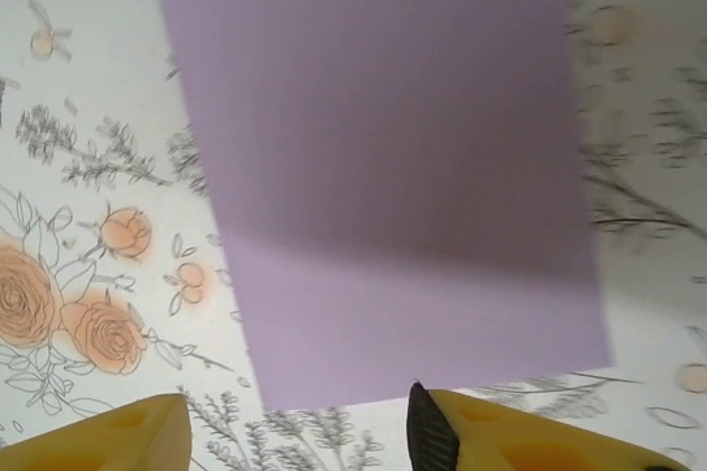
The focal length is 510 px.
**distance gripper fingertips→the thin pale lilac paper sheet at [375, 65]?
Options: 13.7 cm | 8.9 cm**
8.9 cm

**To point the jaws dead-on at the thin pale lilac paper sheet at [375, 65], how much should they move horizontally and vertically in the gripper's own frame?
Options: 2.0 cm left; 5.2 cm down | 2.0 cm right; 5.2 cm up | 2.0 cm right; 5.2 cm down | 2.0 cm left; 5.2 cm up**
2.0 cm right; 5.2 cm up

